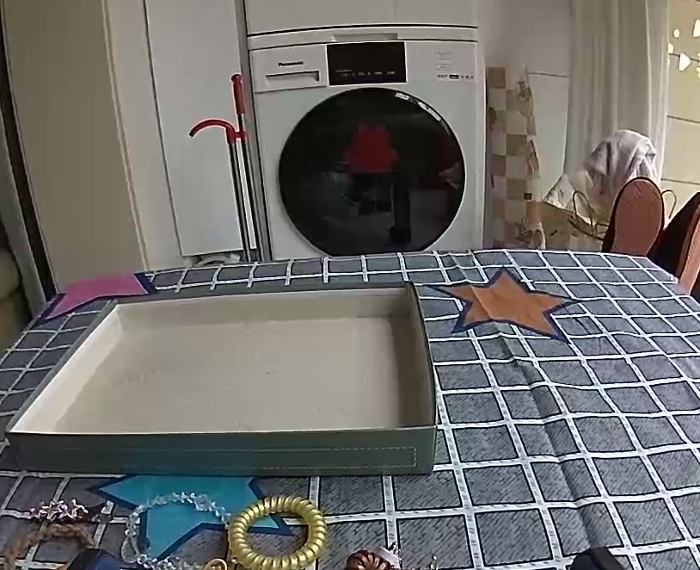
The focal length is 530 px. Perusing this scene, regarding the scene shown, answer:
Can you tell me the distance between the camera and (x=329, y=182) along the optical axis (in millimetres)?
1412

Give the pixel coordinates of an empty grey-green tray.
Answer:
(219, 457)

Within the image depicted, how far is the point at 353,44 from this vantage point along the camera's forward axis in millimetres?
1275

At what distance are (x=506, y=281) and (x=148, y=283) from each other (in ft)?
1.362

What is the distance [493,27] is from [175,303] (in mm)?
1320

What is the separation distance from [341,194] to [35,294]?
84.7cm

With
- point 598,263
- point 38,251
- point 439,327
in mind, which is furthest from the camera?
point 38,251

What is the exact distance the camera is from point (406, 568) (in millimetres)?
231

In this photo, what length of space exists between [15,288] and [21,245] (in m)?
0.115

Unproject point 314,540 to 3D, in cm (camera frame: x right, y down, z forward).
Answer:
(-1.8, 12.8, 24.6)

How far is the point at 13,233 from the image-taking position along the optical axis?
3.713ft

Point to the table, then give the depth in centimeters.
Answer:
[615, 436], 31.6 centimeters

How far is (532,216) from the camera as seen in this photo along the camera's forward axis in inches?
59.80

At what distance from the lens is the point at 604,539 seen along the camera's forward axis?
9.33 inches

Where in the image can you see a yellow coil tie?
(277,535)

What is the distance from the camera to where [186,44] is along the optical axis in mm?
1276

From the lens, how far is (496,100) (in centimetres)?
140.3

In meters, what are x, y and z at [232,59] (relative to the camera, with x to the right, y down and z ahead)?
(-0.300, -0.612, 1.301)

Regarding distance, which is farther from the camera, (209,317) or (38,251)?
(38,251)

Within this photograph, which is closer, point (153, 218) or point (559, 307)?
point (559, 307)
